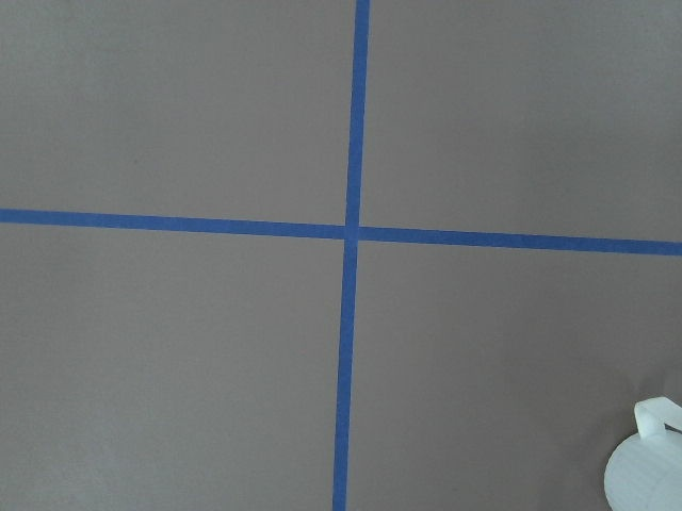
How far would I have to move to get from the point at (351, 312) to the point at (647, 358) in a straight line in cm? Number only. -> 21.6
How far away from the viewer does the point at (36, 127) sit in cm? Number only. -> 35.6
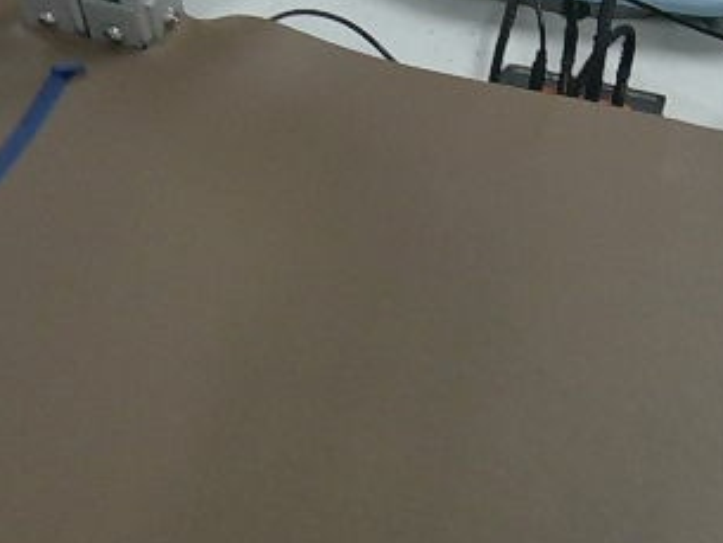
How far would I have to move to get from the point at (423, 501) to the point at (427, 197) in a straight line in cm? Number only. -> 11.9
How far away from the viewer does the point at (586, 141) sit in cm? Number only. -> 42.2
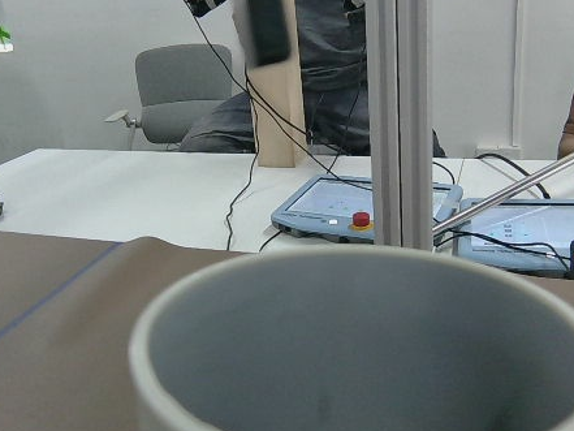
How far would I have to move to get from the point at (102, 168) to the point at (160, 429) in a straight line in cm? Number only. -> 150.4
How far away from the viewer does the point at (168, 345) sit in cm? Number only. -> 12.9
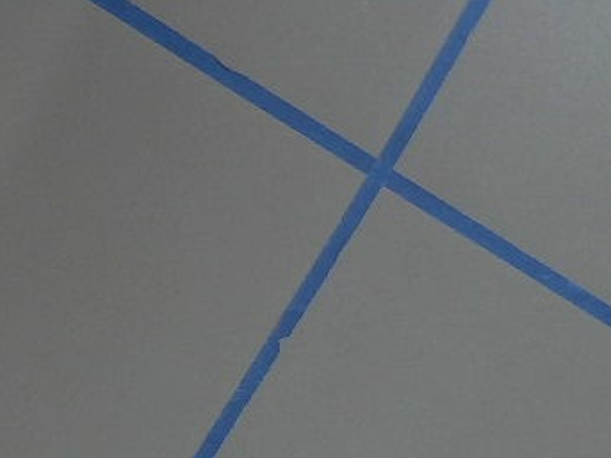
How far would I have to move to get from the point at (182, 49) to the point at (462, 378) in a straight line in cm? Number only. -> 22.8
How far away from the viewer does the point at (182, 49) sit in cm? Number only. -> 42.1
